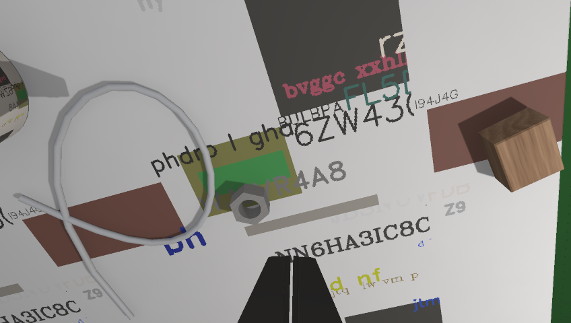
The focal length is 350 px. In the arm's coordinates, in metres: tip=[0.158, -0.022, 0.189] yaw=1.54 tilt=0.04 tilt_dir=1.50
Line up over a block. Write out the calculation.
Block: at (522, 149)
Spot straight below the gripper: (287, 144)
Offset right in the image ≈ 0.151 m
Offset up in the image ≈ 0.008 m
Image right, in the arm's axes = (cos(yaw), sin(yaw)) = (cos(1.54), sin(1.54)) = (0.031, 1.000)
Image up, in the arm's axes = (-sin(yaw), cos(yaw)) = (-1.000, 0.031)
Move = offset right × image right + offset up × image up = 0.151 × (0.031, 1.000) + 0.008 × (-1.000, 0.031) = (-0.003, 0.151) m
Target = tip + move = (0.158, -0.022) + (-0.003, 0.151) = (0.155, 0.129) m
Length of the move = √((-0.003)² + 0.151²) = 0.151 m
Lined up before the move (within 0.02 m)? 0.151 ≥ 0.02, so no
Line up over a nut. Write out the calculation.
Nut: at (250, 212)
Spot straight below the gripper: (287, 144)
Offset right in the image ≈ -0.028 m
Offset up in the image ≈ -0.054 m
Image right, in the arm's axes = (cos(yaw), sin(yaw)) = (cos(1.54), sin(1.54)) = (0.031, 1.000)
Image up, in the arm's axes = (-sin(yaw), cos(yaw)) = (-1.000, 0.031)
Move = offset right × image right + offset up × image up = -0.028 × (0.031, 1.000) + (-0.054) × (-1.000, 0.031) = (0.053, -0.030) m
Target = tip + move = (0.158, -0.022) + (0.053, -0.030) = (0.211, -0.052) m
Length of the move = √(0.053² + (-0.030)²) = 0.061 m
Lined up before the move (within 0.02 m)? 0.061 ≥ 0.02, so no
